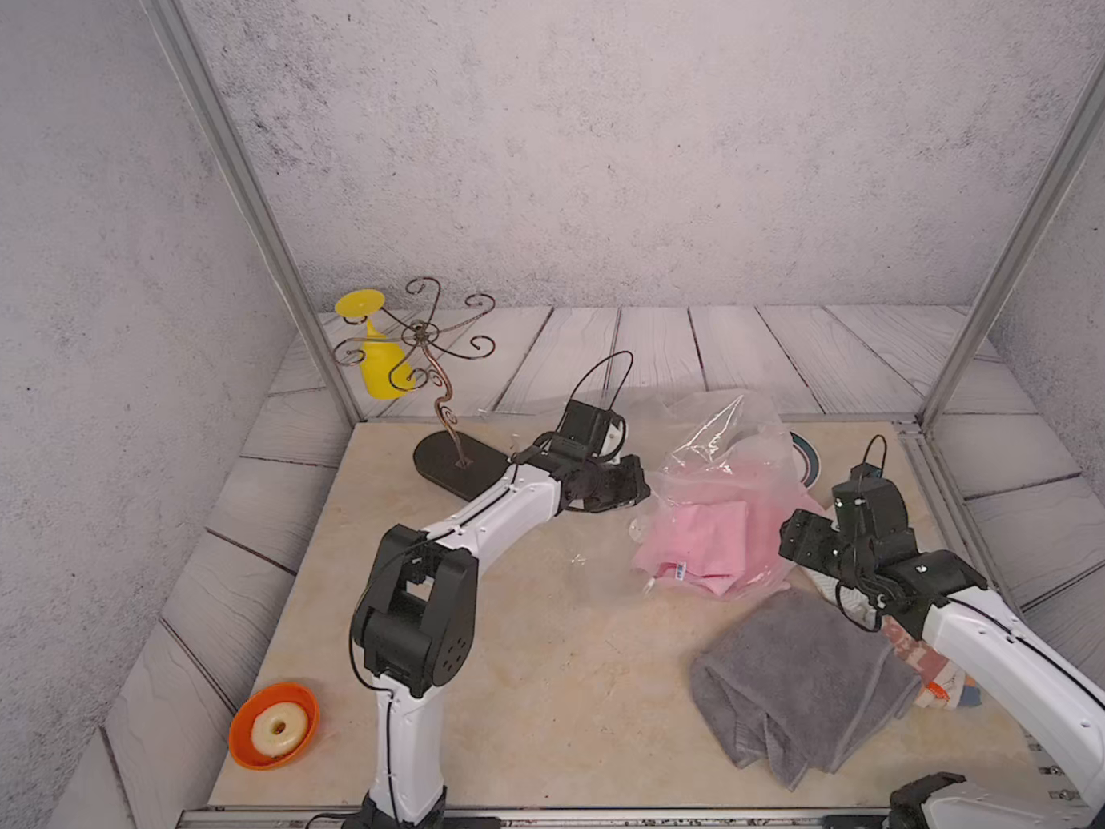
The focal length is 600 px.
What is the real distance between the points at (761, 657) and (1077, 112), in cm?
86.8
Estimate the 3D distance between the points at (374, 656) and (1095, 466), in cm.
96.2
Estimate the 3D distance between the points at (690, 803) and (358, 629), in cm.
50.3
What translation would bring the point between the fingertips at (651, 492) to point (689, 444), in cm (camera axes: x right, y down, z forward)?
6.4, -7.7, 3.9
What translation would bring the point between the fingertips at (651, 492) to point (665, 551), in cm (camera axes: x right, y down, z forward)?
2.9, 10.1, 6.6
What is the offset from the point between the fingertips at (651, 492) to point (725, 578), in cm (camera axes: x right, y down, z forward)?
10.8, 12.6, -4.3
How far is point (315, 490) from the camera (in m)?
1.12
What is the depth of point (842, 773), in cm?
80.2
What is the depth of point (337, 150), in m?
0.88
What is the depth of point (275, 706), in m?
0.82
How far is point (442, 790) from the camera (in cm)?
67.3
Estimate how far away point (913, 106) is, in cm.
83.7
